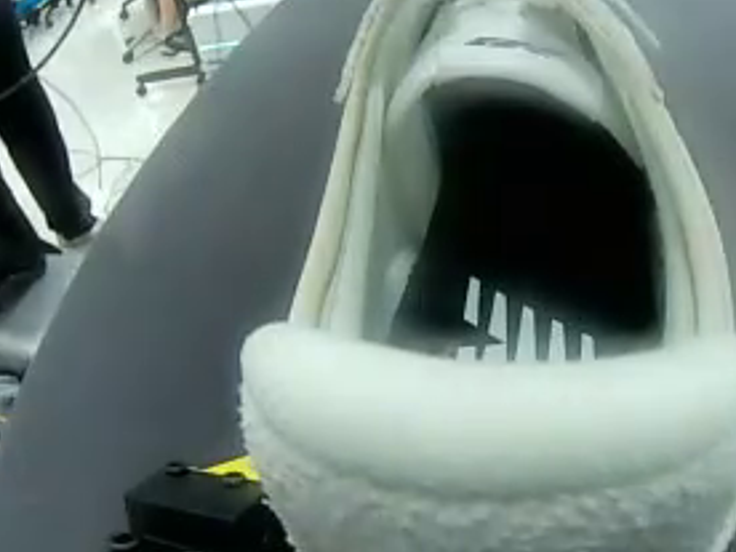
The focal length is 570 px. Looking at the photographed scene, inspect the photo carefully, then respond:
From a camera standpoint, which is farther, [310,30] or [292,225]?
[310,30]

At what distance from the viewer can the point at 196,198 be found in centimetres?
25.0

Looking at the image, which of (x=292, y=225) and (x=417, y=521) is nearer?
(x=417, y=521)

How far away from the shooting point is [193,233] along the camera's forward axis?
234 millimetres

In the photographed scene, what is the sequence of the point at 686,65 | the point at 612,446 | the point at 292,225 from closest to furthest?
the point at 612,446 < the point at 292,225 < the point at 686,65

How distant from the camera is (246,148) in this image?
269 mm

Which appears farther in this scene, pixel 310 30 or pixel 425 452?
pixel 310 30

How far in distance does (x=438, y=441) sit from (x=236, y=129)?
0.262 metres

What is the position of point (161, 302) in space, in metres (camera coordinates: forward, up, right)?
(0.211, -0.011, -0.082)

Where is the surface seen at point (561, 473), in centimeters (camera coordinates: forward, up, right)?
(4.7, -1.8, 1.7)

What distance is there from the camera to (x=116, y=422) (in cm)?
17.9

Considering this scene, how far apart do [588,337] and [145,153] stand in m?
1.928

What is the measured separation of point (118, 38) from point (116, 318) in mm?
3087

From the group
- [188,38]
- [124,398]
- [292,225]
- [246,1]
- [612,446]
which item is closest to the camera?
[612,446]

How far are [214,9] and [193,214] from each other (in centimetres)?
180.8

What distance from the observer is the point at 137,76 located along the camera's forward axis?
212.4 cm

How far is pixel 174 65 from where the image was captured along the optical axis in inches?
86.61

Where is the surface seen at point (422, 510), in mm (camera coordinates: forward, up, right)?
(51, -22, 4)

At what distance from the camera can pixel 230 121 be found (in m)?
0.290

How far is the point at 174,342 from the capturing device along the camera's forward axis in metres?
0.196

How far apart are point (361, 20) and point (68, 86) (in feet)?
8.797

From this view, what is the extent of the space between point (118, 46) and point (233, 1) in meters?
1.251

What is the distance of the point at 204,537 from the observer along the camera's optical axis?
0.076 m
